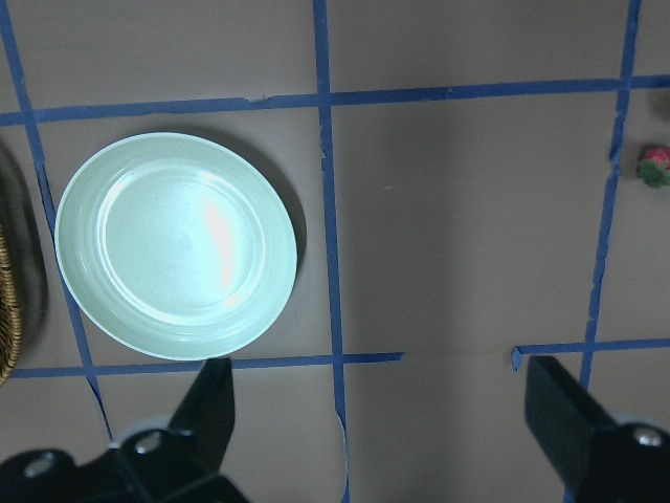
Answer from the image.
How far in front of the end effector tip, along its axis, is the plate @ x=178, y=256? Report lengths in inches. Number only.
10.2

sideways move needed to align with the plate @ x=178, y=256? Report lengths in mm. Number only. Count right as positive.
-159

